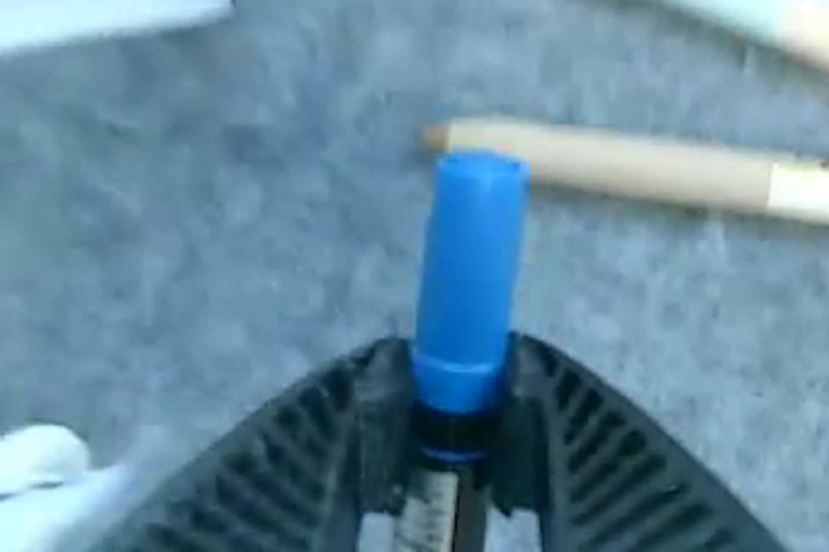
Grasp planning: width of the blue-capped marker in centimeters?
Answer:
Approximately 1.0 cm
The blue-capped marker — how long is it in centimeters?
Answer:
Approximately 2.9 cm
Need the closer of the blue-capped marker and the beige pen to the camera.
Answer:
The blue-capped marker
